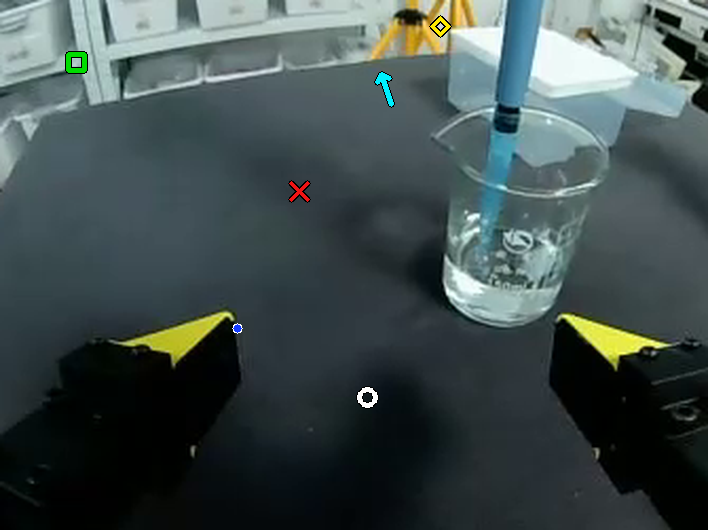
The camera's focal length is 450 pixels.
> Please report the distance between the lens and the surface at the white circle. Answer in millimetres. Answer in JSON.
{"result_mm": 175}
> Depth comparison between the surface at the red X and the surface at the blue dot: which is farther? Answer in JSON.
{"result": "surface at the red X"}
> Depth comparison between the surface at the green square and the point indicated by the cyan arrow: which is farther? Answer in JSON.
{"result": "surface at the green square"}
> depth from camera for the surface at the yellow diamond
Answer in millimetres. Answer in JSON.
{"result_mm": 1956}
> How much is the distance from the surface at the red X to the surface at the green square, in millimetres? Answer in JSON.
{"result_mm": 1487}
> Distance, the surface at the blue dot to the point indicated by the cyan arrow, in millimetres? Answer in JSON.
{"result_mm": 317}
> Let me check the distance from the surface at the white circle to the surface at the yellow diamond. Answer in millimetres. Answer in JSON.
{"result_mm": 2204}
